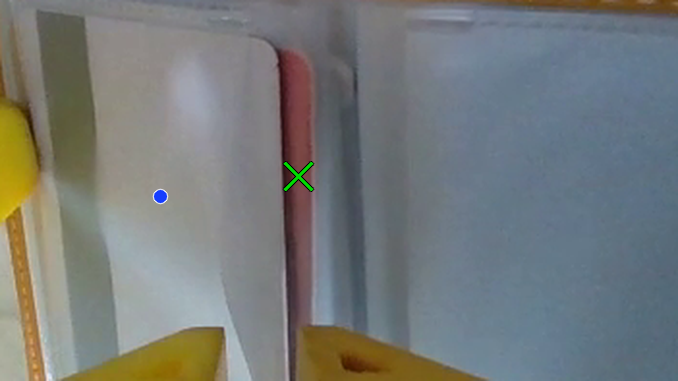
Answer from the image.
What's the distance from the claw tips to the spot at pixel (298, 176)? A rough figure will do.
About 25 millimetres
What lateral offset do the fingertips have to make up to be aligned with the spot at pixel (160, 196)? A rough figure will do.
Left 16 millimetres
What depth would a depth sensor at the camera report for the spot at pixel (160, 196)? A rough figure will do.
About 124 millimetres
